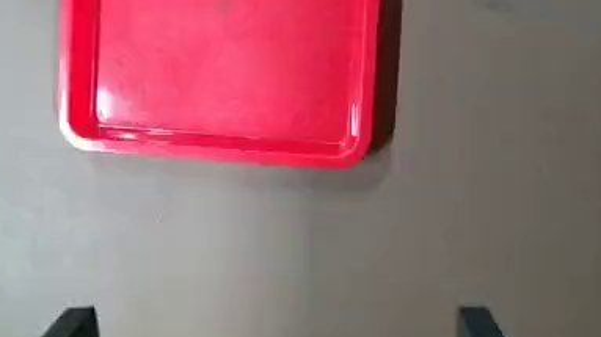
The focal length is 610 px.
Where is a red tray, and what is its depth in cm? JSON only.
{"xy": [217, 19], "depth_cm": 64.7}
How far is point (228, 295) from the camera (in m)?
0.659
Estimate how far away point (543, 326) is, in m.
0.618
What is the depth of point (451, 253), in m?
0.627
